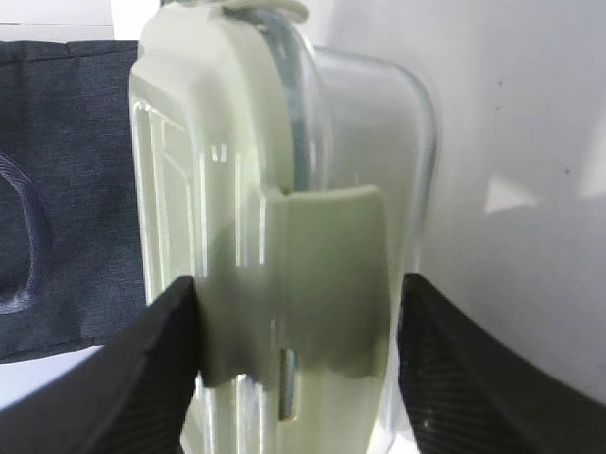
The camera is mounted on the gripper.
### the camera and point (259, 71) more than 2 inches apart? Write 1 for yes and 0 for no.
1

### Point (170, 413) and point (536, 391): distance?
2.6 inches

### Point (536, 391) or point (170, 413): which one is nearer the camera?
point (536, 391)

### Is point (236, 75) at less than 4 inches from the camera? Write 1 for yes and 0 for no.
1

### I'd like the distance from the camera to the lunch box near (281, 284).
3.3 inches

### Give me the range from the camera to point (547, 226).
3.7 inches

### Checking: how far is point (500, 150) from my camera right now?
4.0 inches

